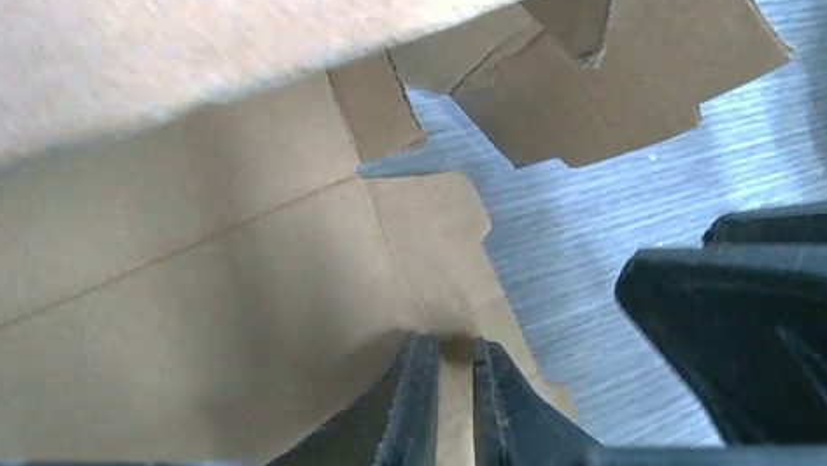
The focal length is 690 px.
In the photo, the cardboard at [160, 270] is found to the left of the gripper.
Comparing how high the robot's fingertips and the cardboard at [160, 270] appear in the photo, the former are lower.
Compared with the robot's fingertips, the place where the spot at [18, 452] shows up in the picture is lower.
